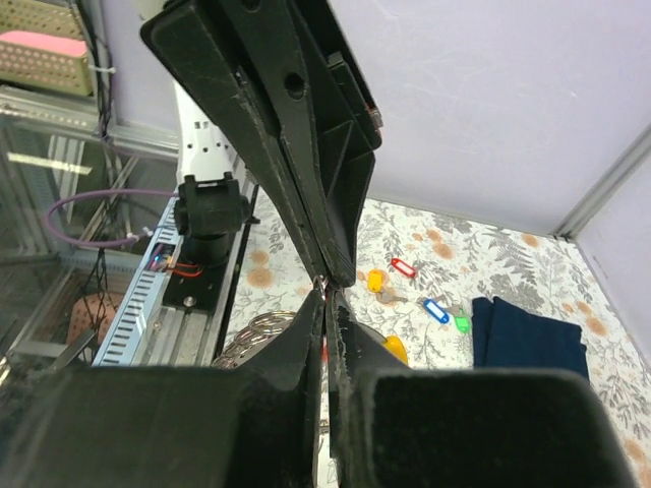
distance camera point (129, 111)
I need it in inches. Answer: 29.7
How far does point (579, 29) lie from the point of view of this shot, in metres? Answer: 0.643
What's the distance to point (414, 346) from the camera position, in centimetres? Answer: 58.4
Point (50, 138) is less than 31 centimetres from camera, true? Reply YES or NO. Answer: NO
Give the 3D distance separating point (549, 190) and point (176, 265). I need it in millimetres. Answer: 781
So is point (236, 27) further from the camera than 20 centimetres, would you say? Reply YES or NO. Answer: NO
